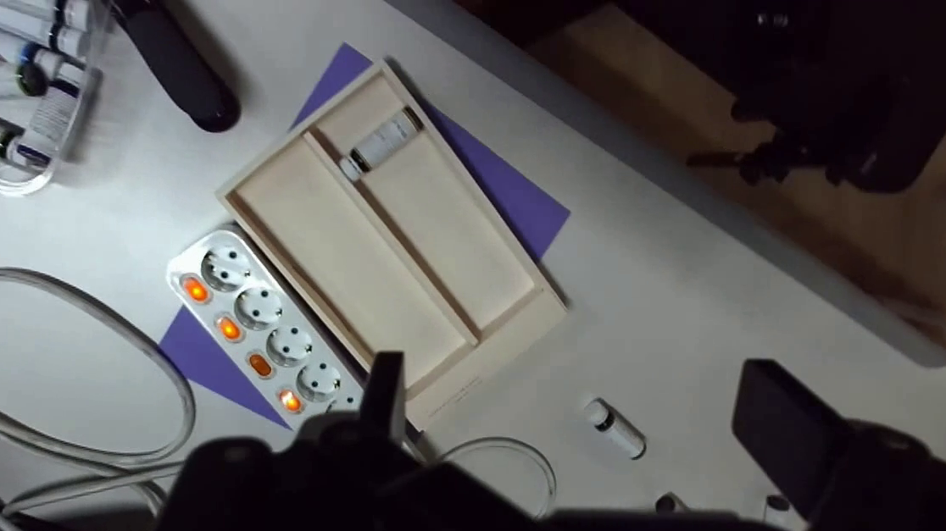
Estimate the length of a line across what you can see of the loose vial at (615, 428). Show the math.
True span ≈ 8.8 cm
Opposite edges: (587, 402), (643, 454)
Span in pixels = √((643 - 587)² + (454 - 402)²) = 76 px
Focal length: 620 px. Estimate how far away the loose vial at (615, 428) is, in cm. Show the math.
Depth = focal length · true span / span in pixels = 620 · 8.8 / 76 = 71.8 cm
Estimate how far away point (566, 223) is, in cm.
61.4
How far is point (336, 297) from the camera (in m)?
0.584
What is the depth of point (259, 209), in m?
0.550
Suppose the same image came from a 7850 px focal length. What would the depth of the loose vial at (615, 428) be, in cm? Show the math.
Depth = focal length · true span / span in pixels = 7850 · 8.8 / 76 = 908.9 cm
